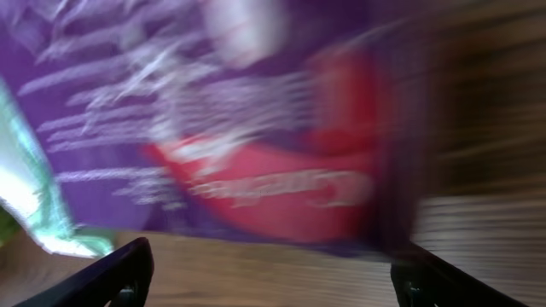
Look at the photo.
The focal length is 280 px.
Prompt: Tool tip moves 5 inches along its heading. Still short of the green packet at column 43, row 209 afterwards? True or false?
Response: false

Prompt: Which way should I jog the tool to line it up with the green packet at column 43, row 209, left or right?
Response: left

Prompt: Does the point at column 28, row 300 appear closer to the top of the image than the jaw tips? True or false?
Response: false

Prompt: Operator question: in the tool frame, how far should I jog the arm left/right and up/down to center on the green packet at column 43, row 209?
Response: left by 5.3 inches, down by 1.0 inches

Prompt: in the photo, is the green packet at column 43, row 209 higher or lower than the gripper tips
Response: higher

